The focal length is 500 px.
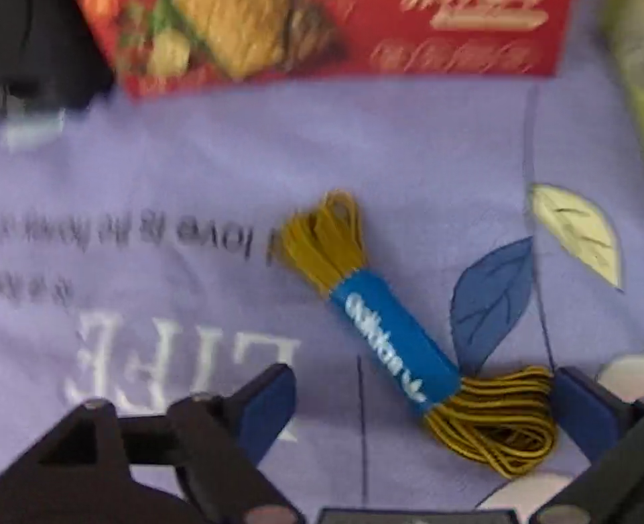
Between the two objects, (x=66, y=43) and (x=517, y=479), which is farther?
(x=66, y=43)

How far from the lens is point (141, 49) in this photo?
0.23 metres

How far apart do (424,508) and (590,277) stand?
0.345ft

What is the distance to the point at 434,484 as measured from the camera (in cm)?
14.9

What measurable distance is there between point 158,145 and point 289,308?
0.368 feet

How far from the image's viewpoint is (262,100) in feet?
0.77

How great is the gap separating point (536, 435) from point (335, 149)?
0.463ft

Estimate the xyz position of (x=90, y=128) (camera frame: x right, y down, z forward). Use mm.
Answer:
(-131, -71, 250)

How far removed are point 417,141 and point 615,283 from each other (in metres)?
0.10

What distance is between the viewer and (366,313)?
0.546ft

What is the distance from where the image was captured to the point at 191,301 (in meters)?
0.19

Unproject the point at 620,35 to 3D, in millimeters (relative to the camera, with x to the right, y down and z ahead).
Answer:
(152, -121, 209)

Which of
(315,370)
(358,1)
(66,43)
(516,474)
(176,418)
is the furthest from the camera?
(66,43)

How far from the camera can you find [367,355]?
0.17 meters

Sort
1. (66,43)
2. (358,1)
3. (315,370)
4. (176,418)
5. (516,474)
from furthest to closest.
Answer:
(66,43)
(358,1)
(315,370)
(516,474)
(176,418)

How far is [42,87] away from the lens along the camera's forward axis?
0.801 feet

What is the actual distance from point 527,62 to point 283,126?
120mm

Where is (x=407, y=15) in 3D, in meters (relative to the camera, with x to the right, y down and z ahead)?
(0.034, -0.107, 0.196)

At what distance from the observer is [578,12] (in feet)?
0.78

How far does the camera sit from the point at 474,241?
0.18 meters

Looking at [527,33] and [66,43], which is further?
[66,43]

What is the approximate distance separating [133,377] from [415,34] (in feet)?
0.61
